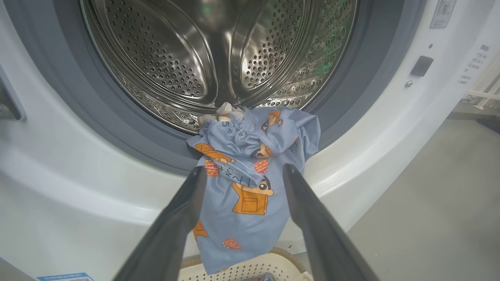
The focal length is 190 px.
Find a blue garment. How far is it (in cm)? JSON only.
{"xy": [268, 139], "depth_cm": 19.8}
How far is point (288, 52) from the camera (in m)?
0.544
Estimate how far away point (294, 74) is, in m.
0.545
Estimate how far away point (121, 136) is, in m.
0.180
